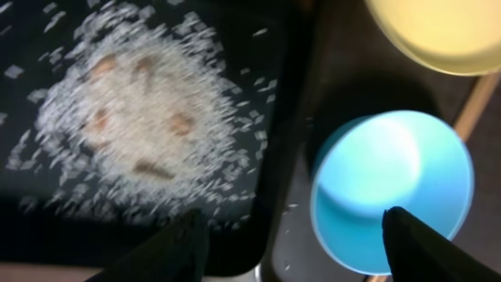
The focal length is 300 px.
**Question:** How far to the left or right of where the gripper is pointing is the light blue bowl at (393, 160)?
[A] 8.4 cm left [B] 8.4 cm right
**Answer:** B

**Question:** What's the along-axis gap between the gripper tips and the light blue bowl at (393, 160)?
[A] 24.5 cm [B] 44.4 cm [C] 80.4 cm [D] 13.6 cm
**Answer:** D

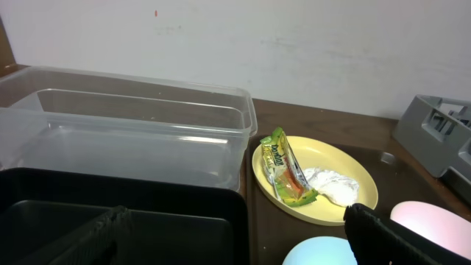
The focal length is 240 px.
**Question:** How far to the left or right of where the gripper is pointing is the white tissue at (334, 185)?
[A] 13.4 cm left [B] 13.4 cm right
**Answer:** B

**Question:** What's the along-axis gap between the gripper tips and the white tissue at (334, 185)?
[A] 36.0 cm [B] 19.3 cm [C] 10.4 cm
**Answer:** B

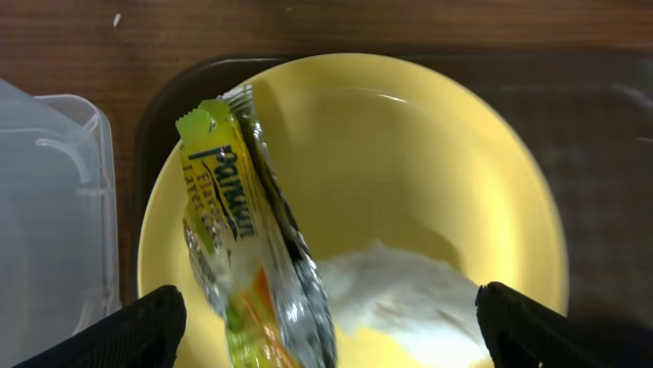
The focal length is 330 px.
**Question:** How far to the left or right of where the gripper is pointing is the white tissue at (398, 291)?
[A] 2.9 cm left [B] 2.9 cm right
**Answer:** B

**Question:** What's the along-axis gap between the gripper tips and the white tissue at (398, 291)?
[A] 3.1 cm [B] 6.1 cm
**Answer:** A

